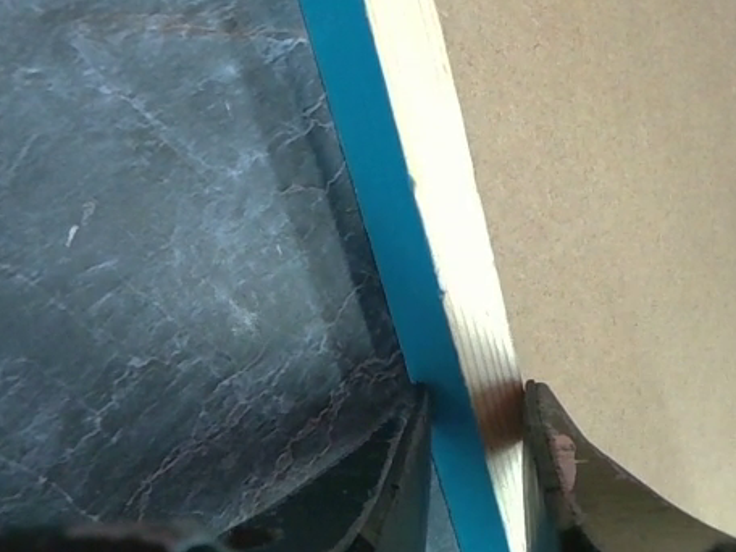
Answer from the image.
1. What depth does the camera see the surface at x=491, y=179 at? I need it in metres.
0.15 metres
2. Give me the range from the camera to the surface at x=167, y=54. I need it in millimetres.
121 millimetres
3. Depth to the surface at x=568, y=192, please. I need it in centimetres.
16 centimetres
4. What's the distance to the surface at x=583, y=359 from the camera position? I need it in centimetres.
17 centimetres
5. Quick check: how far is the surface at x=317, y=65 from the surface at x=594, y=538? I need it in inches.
4 inches
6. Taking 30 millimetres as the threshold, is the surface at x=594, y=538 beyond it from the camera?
Yep
